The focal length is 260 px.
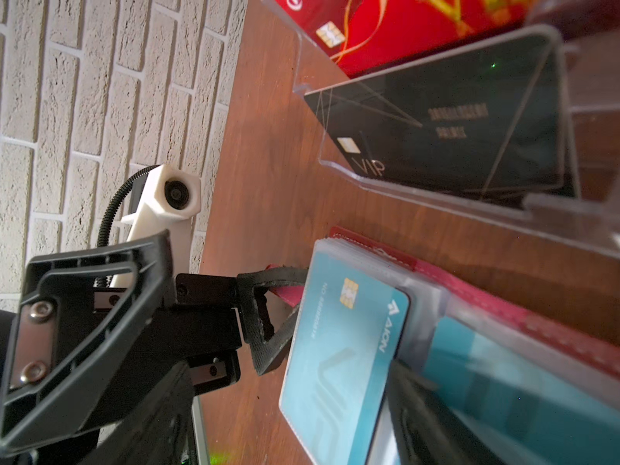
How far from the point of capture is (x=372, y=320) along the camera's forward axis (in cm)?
10.7

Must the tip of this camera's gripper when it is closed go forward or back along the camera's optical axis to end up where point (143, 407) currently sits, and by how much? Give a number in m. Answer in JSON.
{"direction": "back", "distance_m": 0.027}

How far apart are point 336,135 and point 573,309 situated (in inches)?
3.70

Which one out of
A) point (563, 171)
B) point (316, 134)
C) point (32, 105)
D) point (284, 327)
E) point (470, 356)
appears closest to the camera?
point (563, 171)

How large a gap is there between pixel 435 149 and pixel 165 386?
0.11 metres

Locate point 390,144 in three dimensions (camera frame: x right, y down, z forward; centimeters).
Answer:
(2.8, -3.0, 9.7)

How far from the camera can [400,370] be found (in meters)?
0.09

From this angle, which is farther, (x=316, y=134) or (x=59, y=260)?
(x=316, y=134)

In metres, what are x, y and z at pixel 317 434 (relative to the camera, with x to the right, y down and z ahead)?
(0.003, 0.088, 0.125)

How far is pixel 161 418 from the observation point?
0.07 m

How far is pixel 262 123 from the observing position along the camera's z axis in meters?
0.30

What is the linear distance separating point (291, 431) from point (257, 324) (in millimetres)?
69

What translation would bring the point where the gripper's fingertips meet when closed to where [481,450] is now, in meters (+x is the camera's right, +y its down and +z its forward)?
(0.047, -0.003, -0.032)

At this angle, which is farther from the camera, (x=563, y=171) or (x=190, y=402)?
(x=190, y=402)

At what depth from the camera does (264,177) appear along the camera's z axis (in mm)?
277

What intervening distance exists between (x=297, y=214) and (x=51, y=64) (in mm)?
518

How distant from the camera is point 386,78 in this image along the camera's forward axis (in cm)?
7.4

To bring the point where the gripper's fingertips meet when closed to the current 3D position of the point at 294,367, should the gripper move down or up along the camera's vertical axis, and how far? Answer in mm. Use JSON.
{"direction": "down", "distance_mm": 22}

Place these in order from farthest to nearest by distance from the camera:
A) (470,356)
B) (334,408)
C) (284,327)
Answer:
1. (284,327)
2. (334,408)
3. (470,356)

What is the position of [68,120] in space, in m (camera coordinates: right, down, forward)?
(-0.422, -0.183, 0.417)

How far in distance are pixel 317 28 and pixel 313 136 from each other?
10.2 centimetres

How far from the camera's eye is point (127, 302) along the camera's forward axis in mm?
80

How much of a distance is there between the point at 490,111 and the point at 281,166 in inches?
7.78

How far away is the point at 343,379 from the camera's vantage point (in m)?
0.12

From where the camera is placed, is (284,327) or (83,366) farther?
(284,327)

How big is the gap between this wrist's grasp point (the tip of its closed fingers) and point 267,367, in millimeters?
83

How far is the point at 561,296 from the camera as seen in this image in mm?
78
